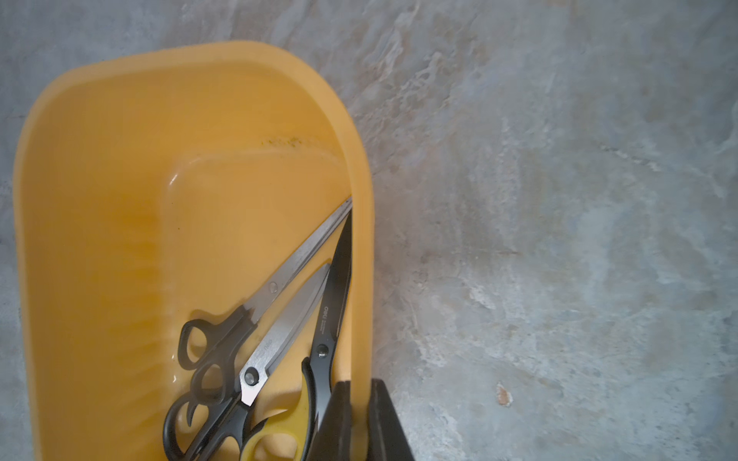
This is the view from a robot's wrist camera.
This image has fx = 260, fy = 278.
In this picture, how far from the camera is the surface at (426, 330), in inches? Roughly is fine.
Maybe 6 inches.

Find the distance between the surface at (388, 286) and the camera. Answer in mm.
The depth is 154 millimeters.

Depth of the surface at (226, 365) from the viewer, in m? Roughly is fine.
The camera is 0.16 meters from the surface at (226, 365).

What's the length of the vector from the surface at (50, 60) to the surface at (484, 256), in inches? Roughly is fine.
About 14 inches, straight-line.

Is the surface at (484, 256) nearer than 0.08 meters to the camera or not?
No.

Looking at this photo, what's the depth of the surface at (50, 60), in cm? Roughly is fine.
Estimated at 21 centimeters.

